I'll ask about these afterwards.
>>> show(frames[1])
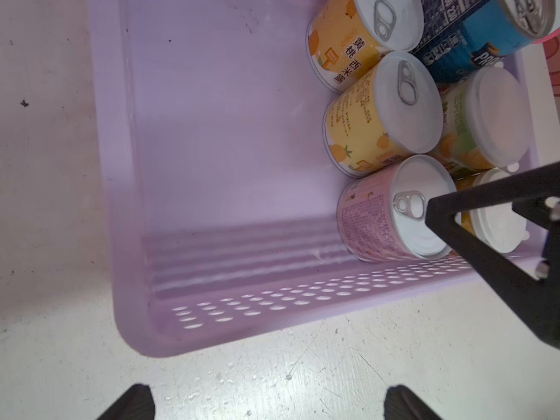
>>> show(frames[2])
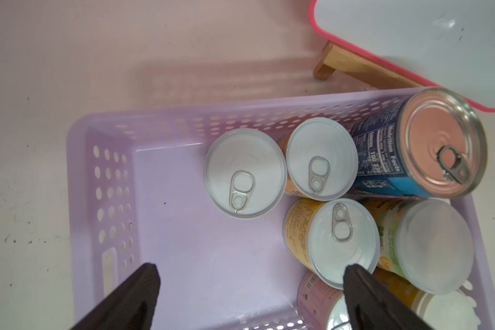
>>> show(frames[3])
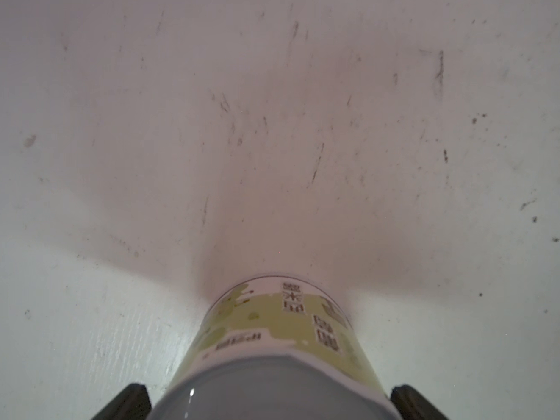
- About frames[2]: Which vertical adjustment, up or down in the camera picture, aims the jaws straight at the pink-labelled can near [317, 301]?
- It has to go down to point at the pink-labelled can near [317, 301].
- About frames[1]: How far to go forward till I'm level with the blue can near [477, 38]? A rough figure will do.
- 8 in in the pointing direction.
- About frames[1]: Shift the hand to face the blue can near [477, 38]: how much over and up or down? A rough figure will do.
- I'd say 6 in to the right and 5 in up.
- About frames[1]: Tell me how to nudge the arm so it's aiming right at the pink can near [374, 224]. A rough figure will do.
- Slide 3 in to the right and 0 in up.
